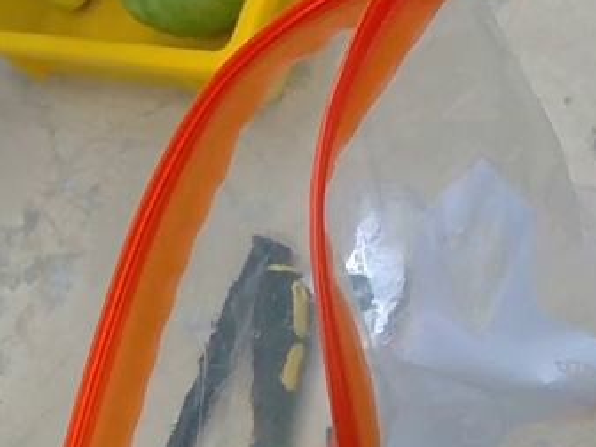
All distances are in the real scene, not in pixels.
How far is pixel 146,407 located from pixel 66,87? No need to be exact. 236 mm
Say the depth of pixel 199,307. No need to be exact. 427 mm
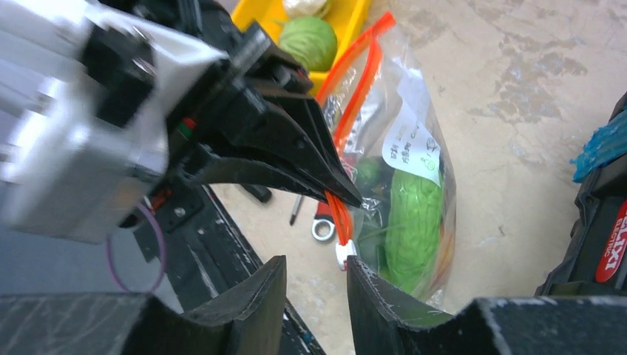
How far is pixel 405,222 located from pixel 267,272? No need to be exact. 175 mm
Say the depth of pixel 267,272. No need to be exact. 116 mm
